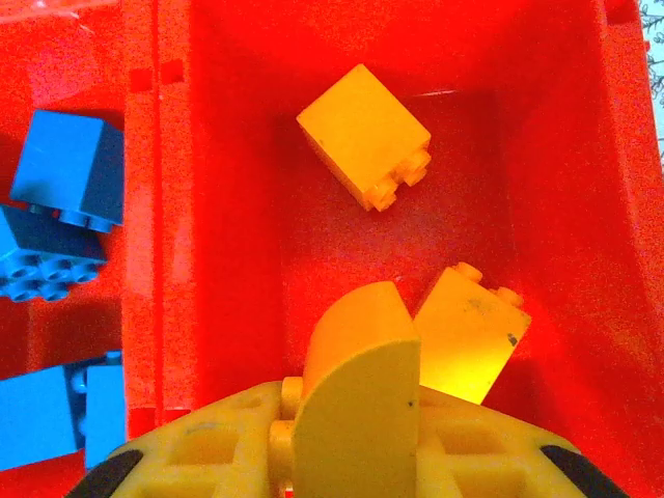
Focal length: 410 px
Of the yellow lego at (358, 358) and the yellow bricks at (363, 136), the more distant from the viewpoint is the yellow bricks.
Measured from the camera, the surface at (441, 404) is 78 mm away.
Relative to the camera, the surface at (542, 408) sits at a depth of 149 mm.
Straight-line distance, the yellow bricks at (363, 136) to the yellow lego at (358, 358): 102 mm.
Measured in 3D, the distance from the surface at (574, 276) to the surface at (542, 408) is 61 mm.
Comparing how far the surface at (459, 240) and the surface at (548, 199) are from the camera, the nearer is the surface at (548, 199).
